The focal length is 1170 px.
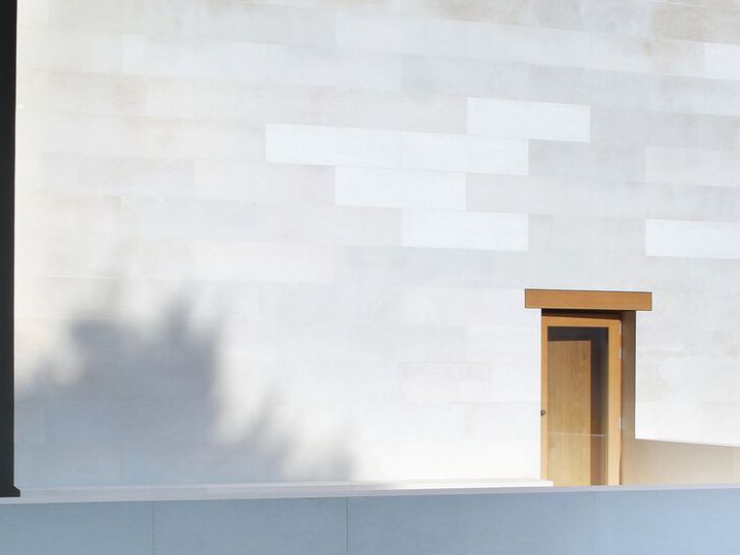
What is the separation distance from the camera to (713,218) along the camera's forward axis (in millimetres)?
10037

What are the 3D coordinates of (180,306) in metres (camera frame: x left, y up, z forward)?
(1.38, -0.20, 8.46)

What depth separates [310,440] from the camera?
28.7ft

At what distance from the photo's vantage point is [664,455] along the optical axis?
9.70 meters

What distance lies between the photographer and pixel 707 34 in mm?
10038

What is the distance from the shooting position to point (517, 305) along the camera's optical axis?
937 centimetres

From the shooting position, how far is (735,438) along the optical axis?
10.1 metres

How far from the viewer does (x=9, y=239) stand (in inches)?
335

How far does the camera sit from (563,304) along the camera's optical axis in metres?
9.54

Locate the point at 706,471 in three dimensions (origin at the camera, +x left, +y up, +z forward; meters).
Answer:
(-2.61, -1.49, 9.33)

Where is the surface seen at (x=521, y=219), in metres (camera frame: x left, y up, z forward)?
(-1.20, 0.47, 9.40)

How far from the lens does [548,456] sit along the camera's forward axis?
33.1 feet
